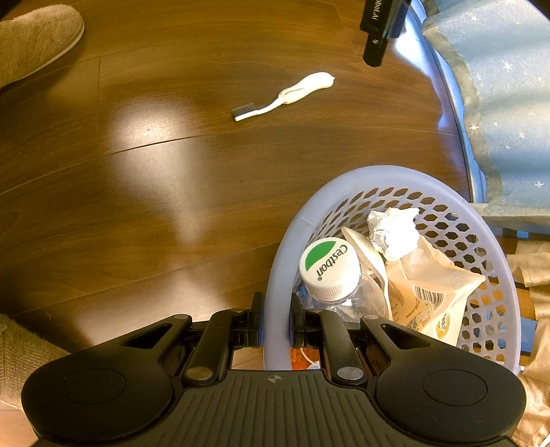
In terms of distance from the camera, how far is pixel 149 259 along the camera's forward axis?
0.797 ft

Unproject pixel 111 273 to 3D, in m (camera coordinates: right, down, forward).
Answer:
(-0.166, 0.036, 0.226)

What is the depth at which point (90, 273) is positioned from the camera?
0.216 metres

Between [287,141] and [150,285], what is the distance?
231mm

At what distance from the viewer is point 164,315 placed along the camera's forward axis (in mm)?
250

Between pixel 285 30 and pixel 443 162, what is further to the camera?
pixel 443 162

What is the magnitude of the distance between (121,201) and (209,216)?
97 millimetres

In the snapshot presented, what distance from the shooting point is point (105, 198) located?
0.727 feet

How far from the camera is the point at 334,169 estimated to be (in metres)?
0.334

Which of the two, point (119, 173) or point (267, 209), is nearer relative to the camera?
point (119, 173)

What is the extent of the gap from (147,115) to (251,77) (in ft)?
0.458

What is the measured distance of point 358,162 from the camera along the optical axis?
35.3 centimetres

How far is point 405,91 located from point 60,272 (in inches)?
24.78

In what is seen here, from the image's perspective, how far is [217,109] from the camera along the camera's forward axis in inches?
10.48

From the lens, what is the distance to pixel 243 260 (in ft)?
0.935

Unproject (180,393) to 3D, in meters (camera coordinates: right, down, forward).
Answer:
(-0.023, 0.038, 0.051)

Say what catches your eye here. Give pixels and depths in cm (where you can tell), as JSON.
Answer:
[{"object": "slipper", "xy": [34, 38]}, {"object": "toothbrush", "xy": [292, 93], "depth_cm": 29.2}, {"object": "bottle", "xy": [329, 272]}, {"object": "lilac basket", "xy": [285, 247]}, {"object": "pouch", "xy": [433, 288]}, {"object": "wood floor", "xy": [172, 206], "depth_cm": 25.1}]

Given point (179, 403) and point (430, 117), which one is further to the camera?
point (430, 117)
